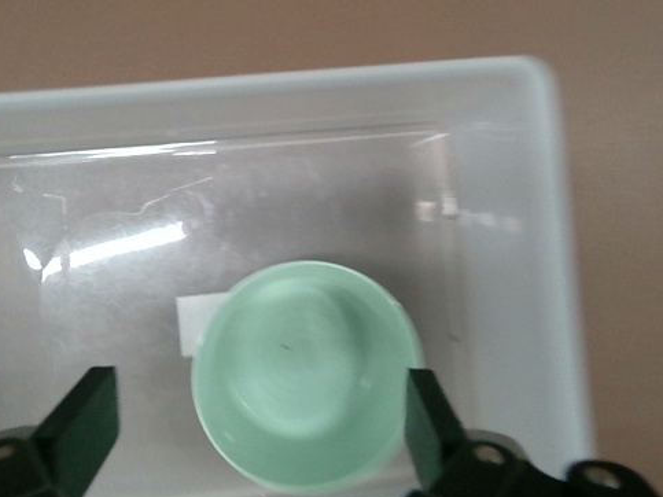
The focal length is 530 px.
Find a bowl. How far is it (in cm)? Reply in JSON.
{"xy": [308, 352], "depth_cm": 32.7}
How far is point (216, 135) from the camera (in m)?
0.320
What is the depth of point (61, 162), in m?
0.318
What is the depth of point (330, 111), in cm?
28.6
